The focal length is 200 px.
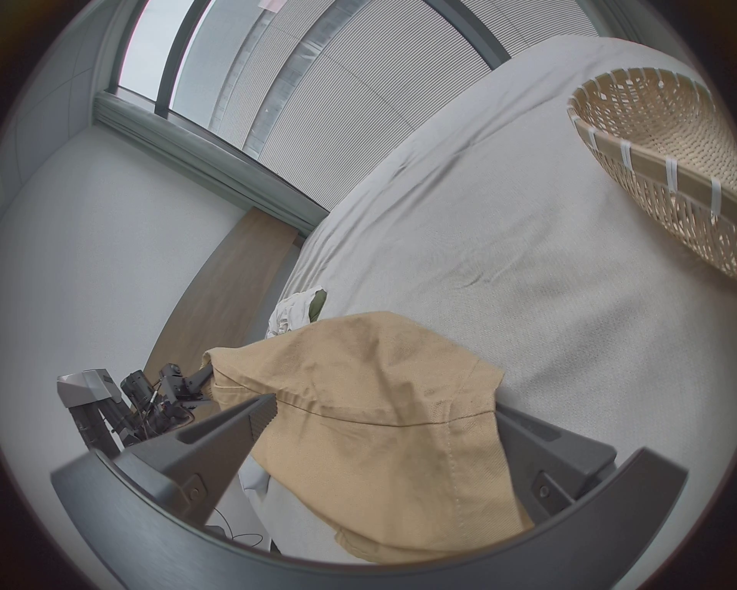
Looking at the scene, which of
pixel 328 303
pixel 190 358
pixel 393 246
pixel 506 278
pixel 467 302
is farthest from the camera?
pixel 190 358

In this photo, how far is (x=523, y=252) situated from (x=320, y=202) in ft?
4.49

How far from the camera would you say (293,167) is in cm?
110.4

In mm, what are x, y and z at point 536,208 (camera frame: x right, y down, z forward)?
(178, -93, 162)

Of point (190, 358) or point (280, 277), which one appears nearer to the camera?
point (190, 358)

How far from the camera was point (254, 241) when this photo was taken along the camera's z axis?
3.748ft

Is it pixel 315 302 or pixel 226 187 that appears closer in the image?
pixel 315 302

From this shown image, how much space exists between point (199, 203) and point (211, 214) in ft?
0.45

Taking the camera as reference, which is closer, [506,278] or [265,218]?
[506,278]

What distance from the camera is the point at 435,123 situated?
0.58 m

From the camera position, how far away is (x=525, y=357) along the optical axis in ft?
0.41

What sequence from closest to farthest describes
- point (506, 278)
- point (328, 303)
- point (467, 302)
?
point (506, 278) → point (467, 302) → point (328, 303)

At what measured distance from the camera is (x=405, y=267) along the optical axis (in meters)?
0.31

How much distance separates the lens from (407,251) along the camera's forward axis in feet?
1.05

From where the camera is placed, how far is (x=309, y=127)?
90.4 cm

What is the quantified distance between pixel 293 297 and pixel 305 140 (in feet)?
3.23

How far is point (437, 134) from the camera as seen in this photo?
1.614 feet

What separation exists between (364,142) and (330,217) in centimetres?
47.6

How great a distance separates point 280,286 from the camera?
3.978 ft

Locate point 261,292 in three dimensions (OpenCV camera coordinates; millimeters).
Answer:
(-612, -18, 1054)

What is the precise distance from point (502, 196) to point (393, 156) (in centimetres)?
74.5

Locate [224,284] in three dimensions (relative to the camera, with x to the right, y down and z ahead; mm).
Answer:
(-784, -62, 936)

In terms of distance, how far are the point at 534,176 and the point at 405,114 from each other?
101.6 cm
